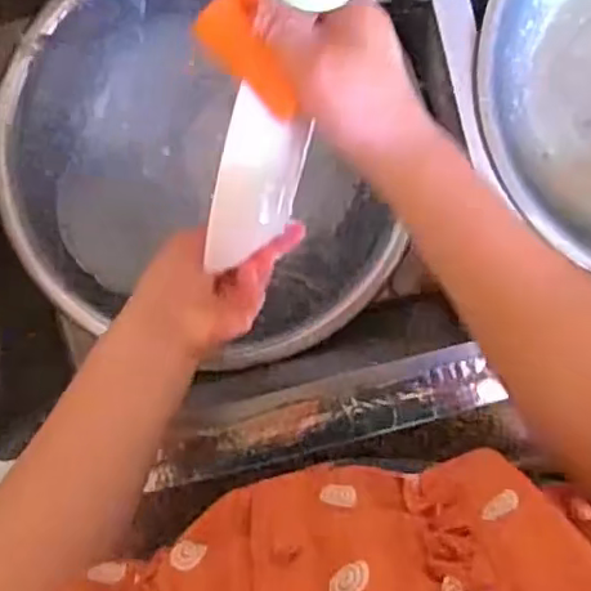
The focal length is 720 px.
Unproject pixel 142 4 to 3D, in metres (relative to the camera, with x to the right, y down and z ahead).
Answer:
(-0.137, -0.261, 0.618)

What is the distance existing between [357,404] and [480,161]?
21.2cm

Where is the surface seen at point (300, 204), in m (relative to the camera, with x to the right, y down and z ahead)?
(0.004, -0.086, 0.654)

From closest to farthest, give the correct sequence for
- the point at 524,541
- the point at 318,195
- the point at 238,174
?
the point at 524,541
the point at 238,174
the point at 318,195

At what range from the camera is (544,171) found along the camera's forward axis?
2.070 feet

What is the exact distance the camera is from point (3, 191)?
63.9 centimetres

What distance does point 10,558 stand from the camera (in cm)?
38.8

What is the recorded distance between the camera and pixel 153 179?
655mm

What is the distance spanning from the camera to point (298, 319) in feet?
2.19

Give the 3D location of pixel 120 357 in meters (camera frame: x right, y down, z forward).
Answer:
(-0.110, 0.037, 0.459)

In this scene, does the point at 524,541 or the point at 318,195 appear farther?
the point at 318,195

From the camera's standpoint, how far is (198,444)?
572mm

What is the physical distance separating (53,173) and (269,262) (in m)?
0.27

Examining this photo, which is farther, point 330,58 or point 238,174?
point 238,174

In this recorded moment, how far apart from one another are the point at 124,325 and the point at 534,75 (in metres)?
0.42

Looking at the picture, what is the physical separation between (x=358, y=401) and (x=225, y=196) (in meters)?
0.24

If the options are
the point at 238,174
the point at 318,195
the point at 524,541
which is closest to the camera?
the point at 524,541

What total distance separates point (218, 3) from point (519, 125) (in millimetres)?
351

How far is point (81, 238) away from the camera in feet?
2.16

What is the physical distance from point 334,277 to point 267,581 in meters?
0.41

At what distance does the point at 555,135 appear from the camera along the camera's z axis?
0.64 metres

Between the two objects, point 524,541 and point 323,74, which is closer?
point 524,541

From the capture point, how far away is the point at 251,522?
1.069 ft
